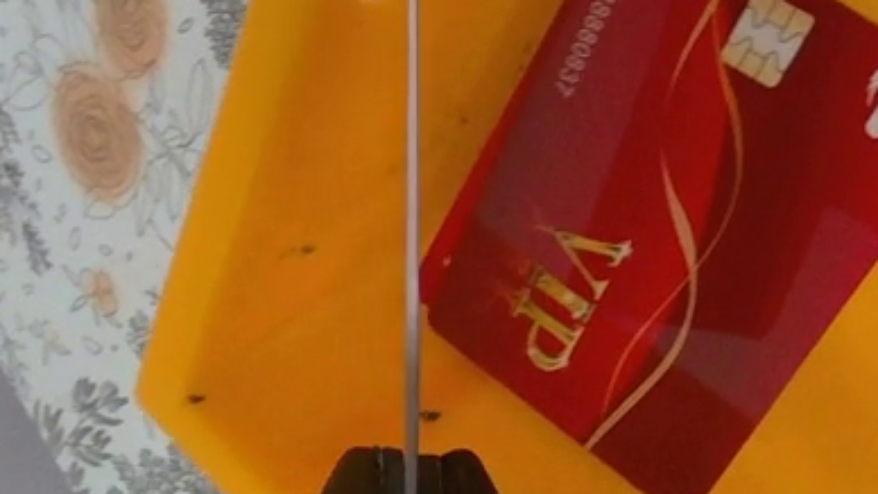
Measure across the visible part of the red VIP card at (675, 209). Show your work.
Real size ≈ 5.5 cm
Opposite edges: (507, 109), (840, 308)
Size in the image = √((840 - 507)² + (308 - 109)²) = 388 px
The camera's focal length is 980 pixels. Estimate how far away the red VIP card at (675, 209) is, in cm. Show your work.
Distance from the camera = focal length · real size / size in the image = 980 · 5.5 / 388 = 13.9 cm
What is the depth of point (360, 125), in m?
0.14
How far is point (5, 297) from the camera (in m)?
0.34
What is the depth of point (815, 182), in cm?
12.9
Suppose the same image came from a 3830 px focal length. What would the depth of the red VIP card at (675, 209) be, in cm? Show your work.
Distance from the camera = focal length · real size / size in the image = 3830 · 5.5 / 388 = 54.3 cm
